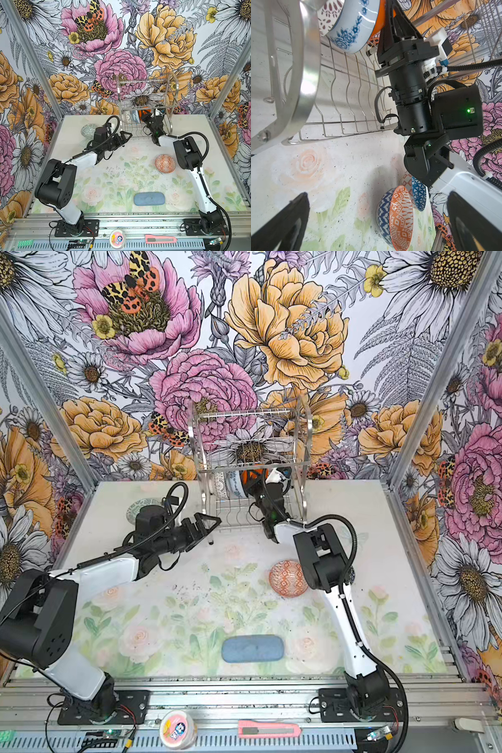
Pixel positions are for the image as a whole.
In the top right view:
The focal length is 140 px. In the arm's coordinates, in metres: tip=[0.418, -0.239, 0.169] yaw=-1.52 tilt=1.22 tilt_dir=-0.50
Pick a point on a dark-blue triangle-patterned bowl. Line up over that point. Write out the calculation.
Dark-blue triangle-patterned bowl: pixel (419, 193)
Spot straight below the gripper: (273, 200)
Offset right in the image ~ 0.407 m
Offset up in the image ~ 0.008 m
Image right, in the arm's axes = (cos(yaw), sin(yaw)) = (cos(-1.52), sin(-1.52)) = (0.051, -0.999)
Image up, in the arm's axes = (-sin(yaw), cos(yaw)) = (0.999, 0.051)
Move = offset right * image right + offset up * image up = 0.407 * (0.051, -0.999) + 0.008 * (0.999, 0.051) = (0.029, -0.406) m
Goal = tip + move = (0.418, -0.239) + (0.029, -0.406) = (0.447, -0.645) m
Length of the move = sqrt(0.029**2 + (-0.406)**2) = 0.407 m
Lined up before moving (within 0.02 m)? 0.407 >= 0.02, so no
